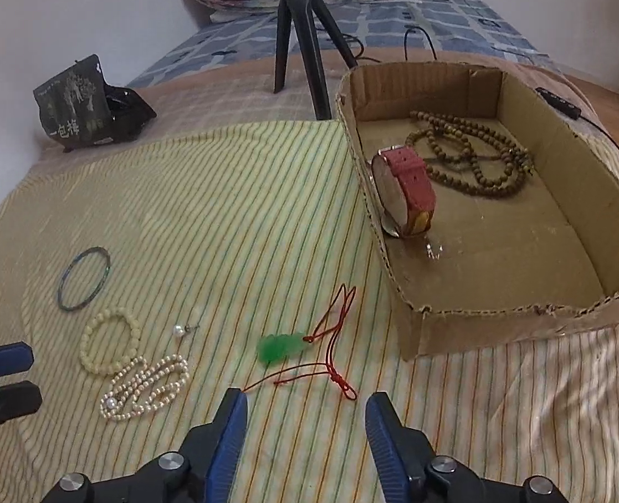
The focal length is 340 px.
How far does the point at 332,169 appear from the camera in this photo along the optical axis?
29.0 cm

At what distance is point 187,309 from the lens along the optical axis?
0.741 feet

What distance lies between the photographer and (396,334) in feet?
0.622

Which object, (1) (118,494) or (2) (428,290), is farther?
(2) (428,290)

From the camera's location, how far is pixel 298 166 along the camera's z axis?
0.987ft

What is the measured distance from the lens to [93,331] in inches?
9.02

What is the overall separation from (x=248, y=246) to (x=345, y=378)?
0.121 m

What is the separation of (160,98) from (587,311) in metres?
0.631

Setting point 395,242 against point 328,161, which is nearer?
point 395,242

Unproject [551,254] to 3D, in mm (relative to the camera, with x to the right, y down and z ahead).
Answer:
(168, -5, 195)

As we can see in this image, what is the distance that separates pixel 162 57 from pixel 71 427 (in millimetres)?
1030

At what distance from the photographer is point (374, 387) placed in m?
0.172

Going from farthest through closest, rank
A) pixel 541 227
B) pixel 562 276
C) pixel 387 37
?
pixel 387 37 > pixel 541 227 > pixel 562 276

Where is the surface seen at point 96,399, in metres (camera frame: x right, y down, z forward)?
(-0.153, 0.099, 0.193)

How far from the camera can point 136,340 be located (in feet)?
0.705

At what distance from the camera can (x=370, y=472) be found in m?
0.143

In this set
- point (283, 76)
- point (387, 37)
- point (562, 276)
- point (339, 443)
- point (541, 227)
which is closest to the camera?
point (339, 443)

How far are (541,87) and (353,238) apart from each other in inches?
15.03

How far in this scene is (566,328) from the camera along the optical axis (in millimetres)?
141

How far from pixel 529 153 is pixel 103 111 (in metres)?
0.514

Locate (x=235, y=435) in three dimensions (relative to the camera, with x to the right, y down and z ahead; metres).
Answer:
(-0.023, 0.055, 0.091)

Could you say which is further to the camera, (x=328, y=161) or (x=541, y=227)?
(x=328, y=161)

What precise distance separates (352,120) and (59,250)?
0.332 meters
